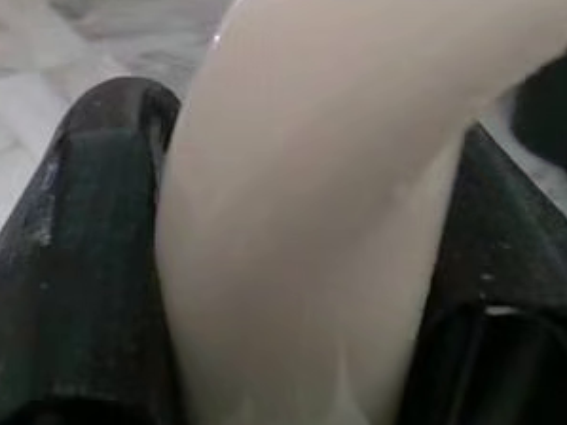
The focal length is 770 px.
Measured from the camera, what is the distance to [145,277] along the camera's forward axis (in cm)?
6.6

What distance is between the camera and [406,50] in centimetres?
7.9

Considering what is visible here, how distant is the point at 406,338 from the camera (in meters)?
0.073

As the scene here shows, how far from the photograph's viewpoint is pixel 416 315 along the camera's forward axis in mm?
72

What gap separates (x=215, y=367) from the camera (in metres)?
0.068

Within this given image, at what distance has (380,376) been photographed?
2.87 inches

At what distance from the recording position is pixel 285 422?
0.072m
